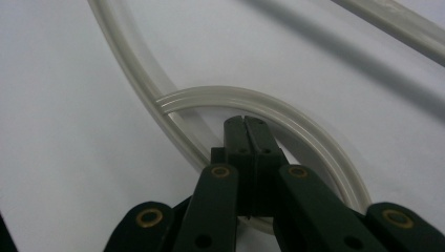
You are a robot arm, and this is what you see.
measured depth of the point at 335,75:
115 mm.
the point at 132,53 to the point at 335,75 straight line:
113 mm.
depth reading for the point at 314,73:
117 mm.
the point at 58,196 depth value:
127 mm.
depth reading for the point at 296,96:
115 mm.
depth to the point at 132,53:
134 mm.
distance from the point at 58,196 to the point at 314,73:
155 mm.
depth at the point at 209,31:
130 mm.
